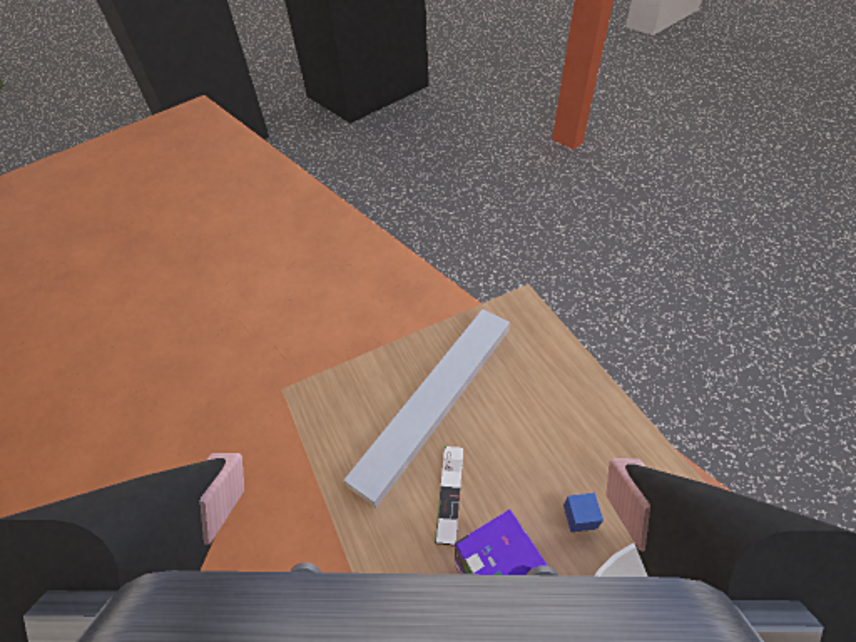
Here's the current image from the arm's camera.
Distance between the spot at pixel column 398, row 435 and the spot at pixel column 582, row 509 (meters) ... 0.165 metres
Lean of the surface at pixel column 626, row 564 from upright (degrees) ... 24 degrees
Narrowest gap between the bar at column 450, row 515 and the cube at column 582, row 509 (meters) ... 0.087 metres
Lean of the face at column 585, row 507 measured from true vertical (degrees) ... 90 degrees
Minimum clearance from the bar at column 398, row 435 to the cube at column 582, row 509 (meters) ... 0.129 metres
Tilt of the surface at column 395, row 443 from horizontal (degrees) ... 0 degrees
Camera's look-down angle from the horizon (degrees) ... 51 degrees
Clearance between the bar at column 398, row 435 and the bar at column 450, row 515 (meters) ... 0.018 metres
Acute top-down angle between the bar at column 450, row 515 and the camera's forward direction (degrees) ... 10 degrees
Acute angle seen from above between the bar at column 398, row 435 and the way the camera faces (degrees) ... 38 degrees
